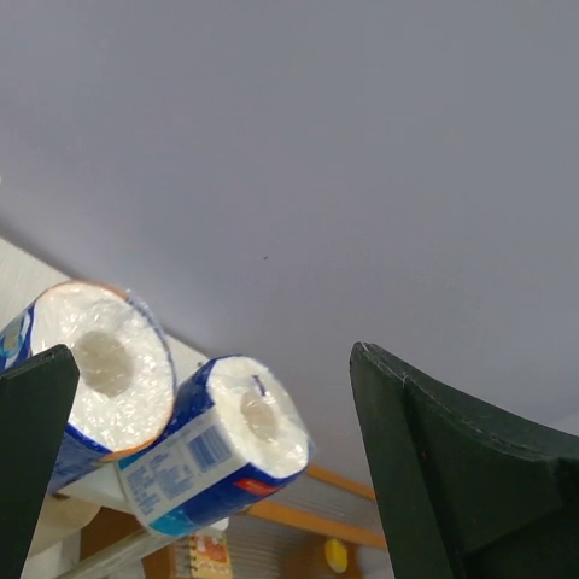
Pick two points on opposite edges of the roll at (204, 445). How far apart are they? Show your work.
Actual size ≈ 14.4 cm
Edge pixels: (123, 488), (290, 401)
Size in the image = sqrt((290 - 123)^2 + (488 - 401)^2) = 188 px
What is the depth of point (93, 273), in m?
0.466
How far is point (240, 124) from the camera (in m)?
0.375
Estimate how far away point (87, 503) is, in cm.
52.5
